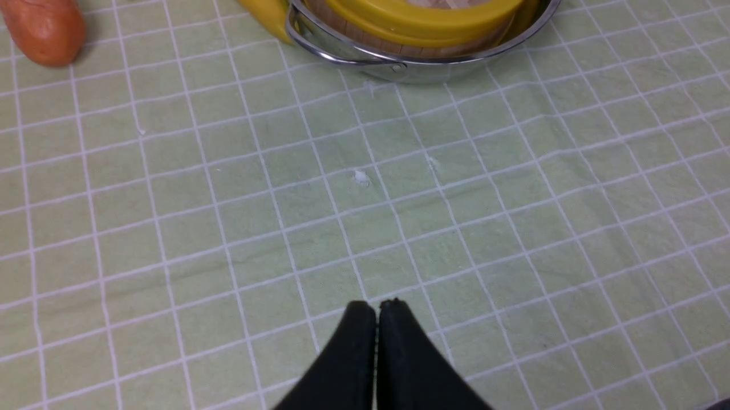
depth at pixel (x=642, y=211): 0.459 meters
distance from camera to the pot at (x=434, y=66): 0.432 meters
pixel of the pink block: not in view
